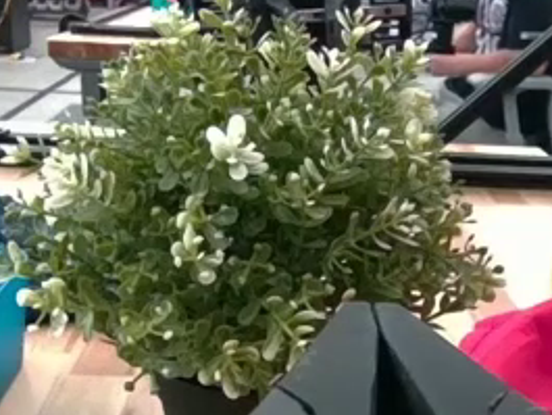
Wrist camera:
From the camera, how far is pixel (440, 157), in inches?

9.6 in

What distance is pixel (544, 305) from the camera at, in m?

0.403 m

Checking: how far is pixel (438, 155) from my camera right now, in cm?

23.9 cm

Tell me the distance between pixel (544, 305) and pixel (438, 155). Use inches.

8.3 in

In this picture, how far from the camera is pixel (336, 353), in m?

0.084 m

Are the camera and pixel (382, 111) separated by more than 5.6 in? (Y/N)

Y

